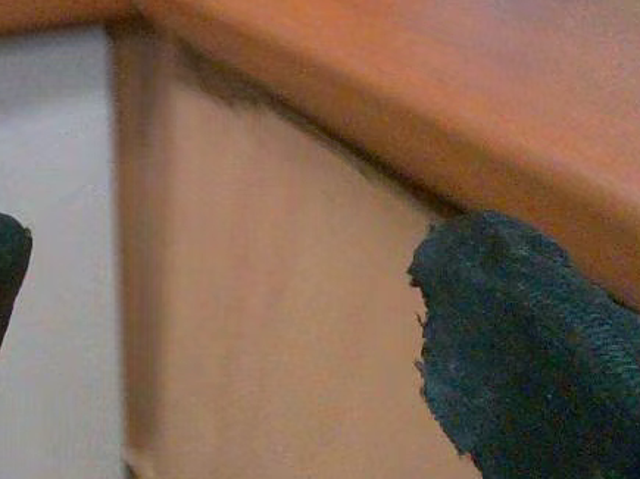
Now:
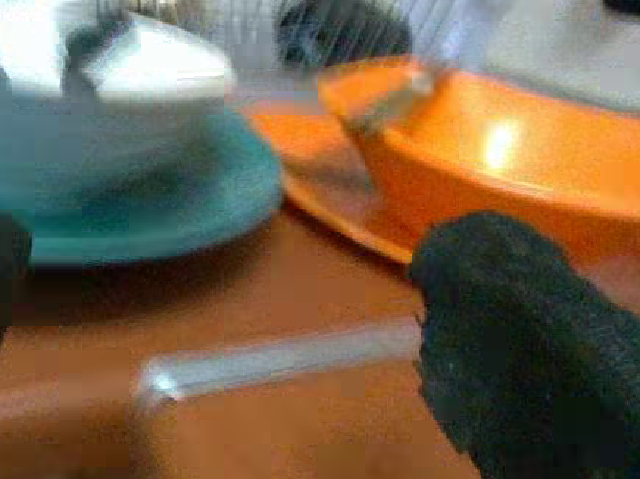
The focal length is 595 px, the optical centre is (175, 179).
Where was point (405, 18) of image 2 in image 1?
out of view
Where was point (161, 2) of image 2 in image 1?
out of view
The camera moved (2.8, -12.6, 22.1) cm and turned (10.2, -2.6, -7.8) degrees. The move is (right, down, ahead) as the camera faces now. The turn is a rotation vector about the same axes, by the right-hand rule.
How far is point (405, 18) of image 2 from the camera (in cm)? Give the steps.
Match in image 1: out of view, so can't triangulate
Depth by eye: about 53.0 cm
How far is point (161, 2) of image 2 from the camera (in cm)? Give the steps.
Match in image 1: out of view, so can't triangulate
Depth by eye: about 56.9 cm
